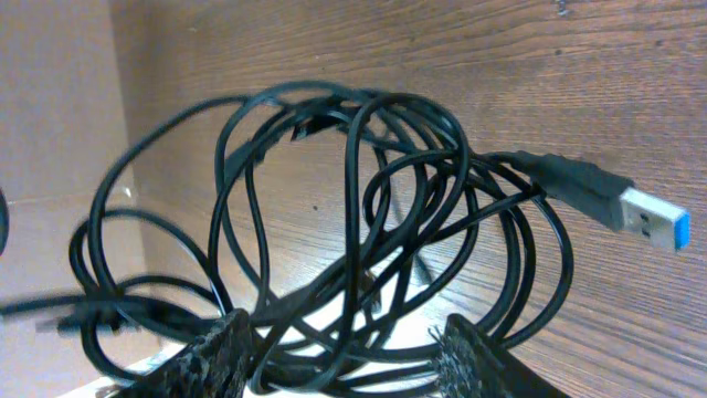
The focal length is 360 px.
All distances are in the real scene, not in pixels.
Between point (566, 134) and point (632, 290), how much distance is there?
0.277ft

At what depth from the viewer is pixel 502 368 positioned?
64 mm

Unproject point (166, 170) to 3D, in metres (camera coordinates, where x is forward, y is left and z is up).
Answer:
(0.623, 0.321, 0.048)

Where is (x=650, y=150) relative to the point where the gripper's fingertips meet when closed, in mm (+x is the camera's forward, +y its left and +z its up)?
(69, -138, 57)

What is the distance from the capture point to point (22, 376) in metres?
0.690

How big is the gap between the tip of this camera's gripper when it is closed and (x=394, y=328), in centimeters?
21.5

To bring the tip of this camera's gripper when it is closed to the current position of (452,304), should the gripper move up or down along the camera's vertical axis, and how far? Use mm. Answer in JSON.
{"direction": "down", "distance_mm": 40}

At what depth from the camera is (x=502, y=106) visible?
20.7 centimetres

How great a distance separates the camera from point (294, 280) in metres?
0.390

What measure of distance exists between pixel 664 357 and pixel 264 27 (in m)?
0.391

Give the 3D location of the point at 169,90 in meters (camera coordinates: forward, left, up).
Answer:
(0.555, 0.282, 0.168)

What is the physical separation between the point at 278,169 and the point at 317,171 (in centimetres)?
6.3

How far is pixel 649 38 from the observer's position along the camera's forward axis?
158 mm

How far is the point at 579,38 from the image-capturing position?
17.6cm

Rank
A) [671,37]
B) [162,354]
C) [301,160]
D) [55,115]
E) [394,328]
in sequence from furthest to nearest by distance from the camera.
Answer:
[162,354] → [55,115] → [301,160] → [394,328] → [671,37]

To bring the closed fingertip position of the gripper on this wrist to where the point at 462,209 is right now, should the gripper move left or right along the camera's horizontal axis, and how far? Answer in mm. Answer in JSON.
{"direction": "right", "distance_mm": 73}

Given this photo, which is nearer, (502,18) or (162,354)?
(502,18)

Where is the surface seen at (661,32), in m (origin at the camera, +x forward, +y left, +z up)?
(0.155, -0.135, 0.072)

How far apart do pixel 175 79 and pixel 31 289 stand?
52.4cm

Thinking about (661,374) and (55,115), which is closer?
(661,374)

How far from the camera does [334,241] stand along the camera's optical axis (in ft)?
1.090

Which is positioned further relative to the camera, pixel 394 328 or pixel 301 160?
pixel 301 160

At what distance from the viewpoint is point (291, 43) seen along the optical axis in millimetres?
332

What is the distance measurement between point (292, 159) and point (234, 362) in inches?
11.37

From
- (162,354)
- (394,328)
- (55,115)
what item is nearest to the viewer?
(394,328)

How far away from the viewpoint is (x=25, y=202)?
0.668m

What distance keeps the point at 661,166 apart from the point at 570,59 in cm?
6.6
